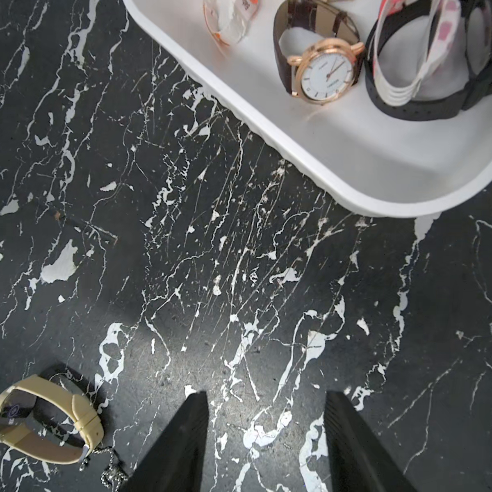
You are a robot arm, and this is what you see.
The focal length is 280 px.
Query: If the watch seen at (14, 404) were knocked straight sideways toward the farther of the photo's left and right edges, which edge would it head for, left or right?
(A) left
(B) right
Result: (B) right
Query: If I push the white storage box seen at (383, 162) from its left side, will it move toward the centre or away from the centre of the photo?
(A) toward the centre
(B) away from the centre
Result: (B) away from the centre
